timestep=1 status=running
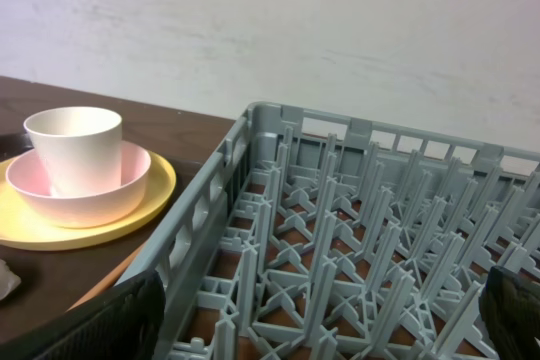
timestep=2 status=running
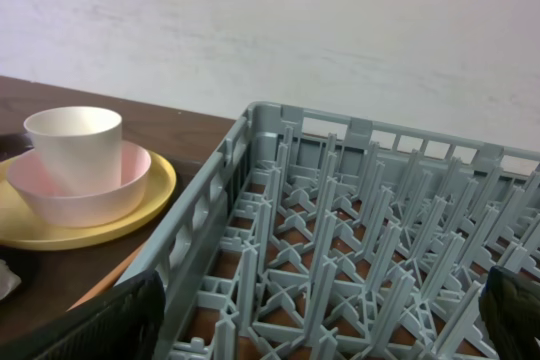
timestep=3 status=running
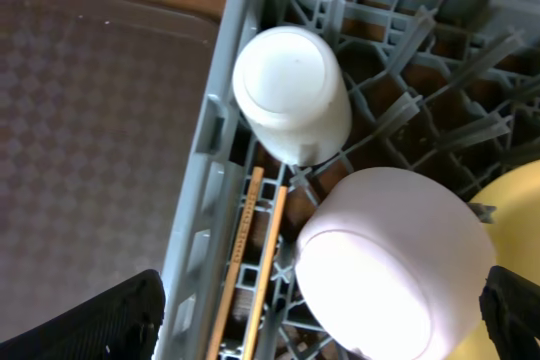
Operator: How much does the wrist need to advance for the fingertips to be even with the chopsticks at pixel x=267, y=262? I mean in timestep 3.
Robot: 12.3cm
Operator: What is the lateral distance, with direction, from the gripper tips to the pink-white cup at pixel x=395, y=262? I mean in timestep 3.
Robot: right by 3.6cm
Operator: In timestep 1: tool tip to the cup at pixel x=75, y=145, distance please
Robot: 29.7cm
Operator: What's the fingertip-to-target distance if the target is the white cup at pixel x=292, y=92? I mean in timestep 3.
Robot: 10.8cm
